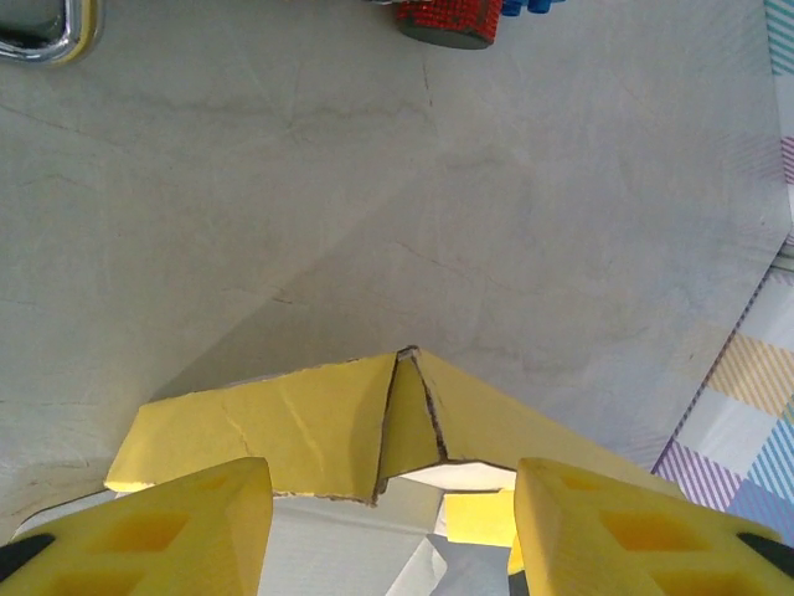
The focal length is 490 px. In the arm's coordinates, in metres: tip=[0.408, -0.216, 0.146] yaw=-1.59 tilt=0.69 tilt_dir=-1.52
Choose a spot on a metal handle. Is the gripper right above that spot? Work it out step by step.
Metal handle: pixel (22, 49)
Where the gripper would land: (179, 294)
Error right in the image ~ -0.029 m
Error up in the image ~ 0.080 m
Image right, in the arm's axes = (cos(yaw), sin(yaw)) = (cos(-1.59), sin(-1.59)) = (-0.019, -1.000)
Image up, in the arm's axes = (-sin(yaw), cos(yaw)) = (1.000, -0.019)
Move = error right * image right + error up * image up = -0.029 * (-0.019, -1.000) + 0.080 * (1.000, -0.019) = (0.081, 0.027) m
Goal = tip + move = (0.408, -0.216) + (0.081, 0.027) = (0.489, -0.189) m
Length of the move = sqrt(0.081**2 + 0.027**2) = 0.085 m
Lined up (within 0.02 m)? 0.085 >= 0.02, so no
